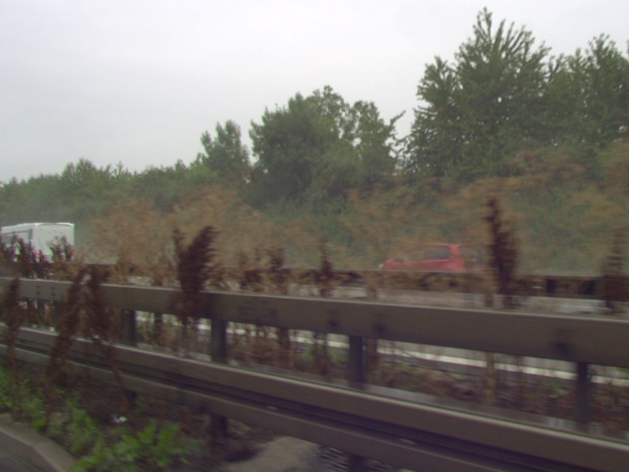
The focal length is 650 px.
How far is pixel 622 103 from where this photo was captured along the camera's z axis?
32620mm

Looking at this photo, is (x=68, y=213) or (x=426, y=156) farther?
(x=68, y=213)

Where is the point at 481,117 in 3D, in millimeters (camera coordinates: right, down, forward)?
(9035, -6199, 34104)

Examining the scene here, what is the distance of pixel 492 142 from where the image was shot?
32.5 m

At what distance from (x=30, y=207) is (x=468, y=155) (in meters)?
60.5

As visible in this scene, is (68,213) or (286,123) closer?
(286,123)

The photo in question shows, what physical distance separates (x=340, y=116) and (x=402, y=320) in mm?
55732

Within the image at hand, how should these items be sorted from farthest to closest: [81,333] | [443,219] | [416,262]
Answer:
[81,333] > [416,262] > [443,219]

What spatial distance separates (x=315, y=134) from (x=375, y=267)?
39228mm

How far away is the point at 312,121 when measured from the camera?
45159 mm

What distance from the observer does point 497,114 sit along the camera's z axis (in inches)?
1329

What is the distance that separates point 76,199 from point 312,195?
4512 cm

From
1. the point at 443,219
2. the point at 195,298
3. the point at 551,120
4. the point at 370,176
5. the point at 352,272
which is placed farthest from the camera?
the point at 370,176

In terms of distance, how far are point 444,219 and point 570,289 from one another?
1057mm

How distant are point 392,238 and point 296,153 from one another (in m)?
39.1

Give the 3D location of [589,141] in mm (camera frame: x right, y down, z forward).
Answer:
(14003, -4701, 31818)

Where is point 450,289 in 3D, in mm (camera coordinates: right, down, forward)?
(1068, 406, 4977)

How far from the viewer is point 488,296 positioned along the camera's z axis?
15.3ft

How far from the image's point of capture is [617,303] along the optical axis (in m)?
3.75

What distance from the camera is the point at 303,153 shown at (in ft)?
143

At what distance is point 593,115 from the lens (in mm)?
31842

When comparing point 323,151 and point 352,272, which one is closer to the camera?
point 352,272

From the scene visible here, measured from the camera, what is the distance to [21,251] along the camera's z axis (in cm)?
949
